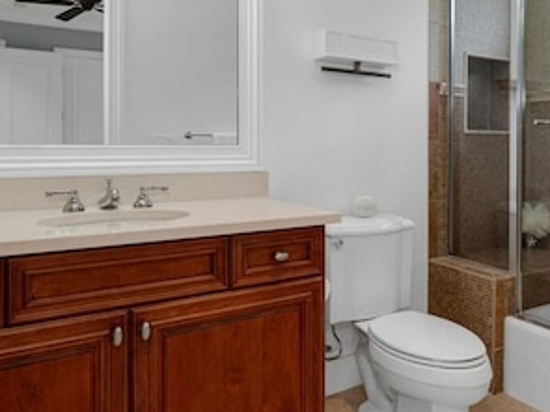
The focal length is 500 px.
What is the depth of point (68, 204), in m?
1.55
